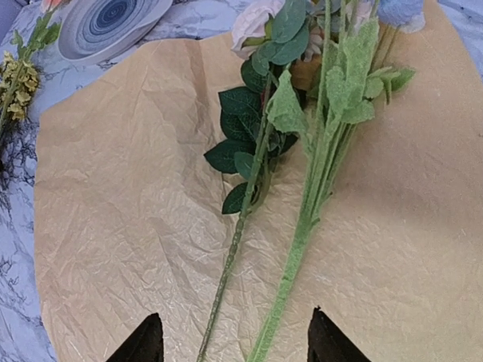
Input: Does reaching the paper at (133, 235) mean moving the hand left or right? Answer in a sentence.
Output: The answer is left.
Input: Suppose you drive the end effector forward by 0.06 meters. Would you still come up short of the paper at (133, 235)?
Output: Yes
